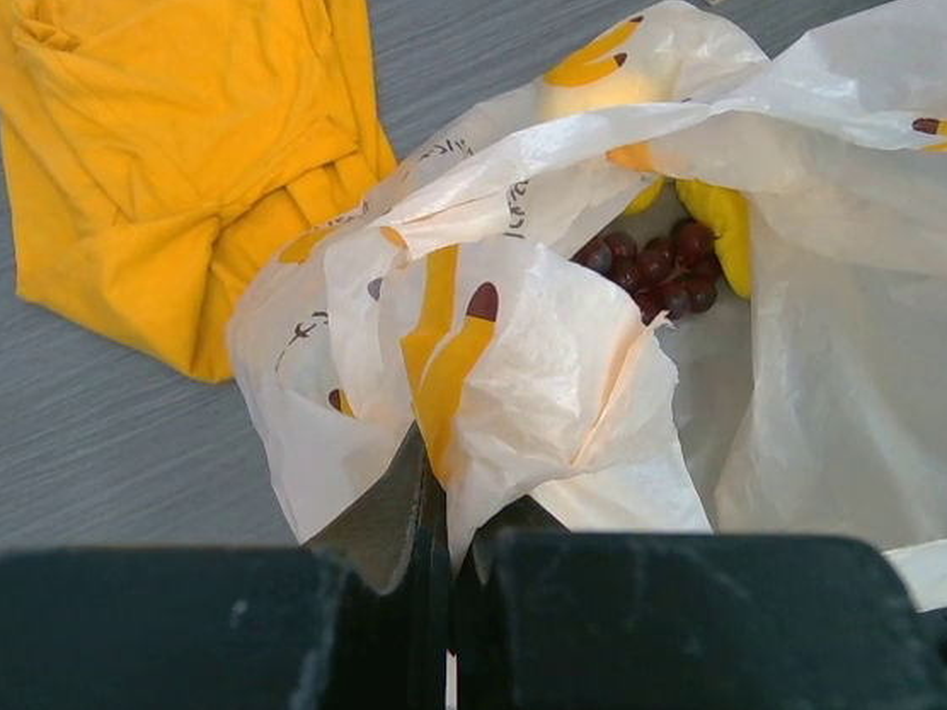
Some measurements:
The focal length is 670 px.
Figure out whether the bag located at x=910, y=353 lies left or right of the hand. -> Right.
How far are the pincers' tips from the orange cloth located at x=179, y=85? -> 36.3 cm.
how much further does the gripper need to advance to be level with the bag located at x=910, y=353 -> 9.2 cm.
